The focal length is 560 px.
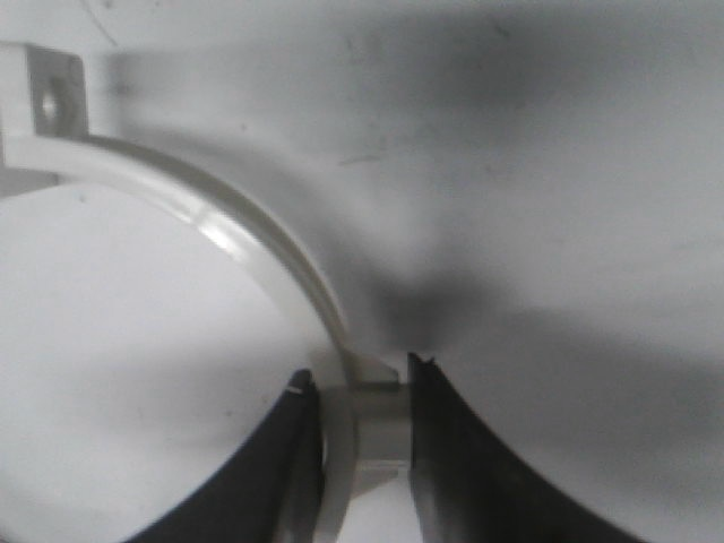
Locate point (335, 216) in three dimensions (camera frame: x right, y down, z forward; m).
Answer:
(-0.005, -0.010, 0.133)

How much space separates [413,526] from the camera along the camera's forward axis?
15.1 cm

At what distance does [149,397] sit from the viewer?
145mm

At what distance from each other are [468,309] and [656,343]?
46mm

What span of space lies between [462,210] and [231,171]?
5.5cm

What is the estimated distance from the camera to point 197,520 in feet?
0.215

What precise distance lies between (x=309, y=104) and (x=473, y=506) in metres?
0.092

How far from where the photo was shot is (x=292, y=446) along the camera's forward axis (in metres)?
0.084

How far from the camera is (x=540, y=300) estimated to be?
0.136m

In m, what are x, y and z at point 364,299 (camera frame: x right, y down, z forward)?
(0.002, 0.010, 0.137)

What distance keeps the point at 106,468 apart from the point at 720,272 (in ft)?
0.532

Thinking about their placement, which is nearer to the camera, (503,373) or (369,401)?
(369,401)

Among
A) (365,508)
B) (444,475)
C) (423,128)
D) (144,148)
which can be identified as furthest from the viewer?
(365,508)

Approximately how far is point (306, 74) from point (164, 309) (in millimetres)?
67

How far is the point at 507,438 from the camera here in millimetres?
144

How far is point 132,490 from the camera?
15.1cm

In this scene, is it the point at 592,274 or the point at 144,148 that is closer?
the point at 144,148

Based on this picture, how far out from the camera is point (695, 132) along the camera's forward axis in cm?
12.6

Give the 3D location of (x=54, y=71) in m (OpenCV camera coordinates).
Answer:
(-0.057, -0.035, 0.105)

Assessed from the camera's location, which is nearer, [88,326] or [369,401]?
[369,401]

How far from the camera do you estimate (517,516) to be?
0.211 ft

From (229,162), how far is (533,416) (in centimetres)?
9.8

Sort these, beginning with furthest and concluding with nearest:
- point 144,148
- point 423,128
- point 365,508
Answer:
point 365,508
point 423,128
point 144,148
